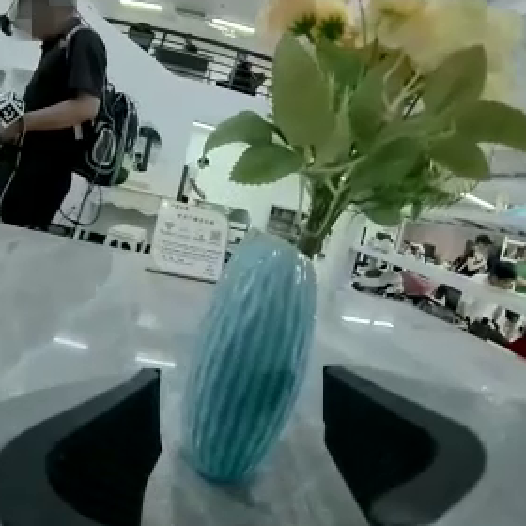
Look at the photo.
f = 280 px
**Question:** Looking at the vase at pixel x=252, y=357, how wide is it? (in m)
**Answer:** 0.048 m.

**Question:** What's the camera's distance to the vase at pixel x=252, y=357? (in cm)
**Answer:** 10.5 cm.

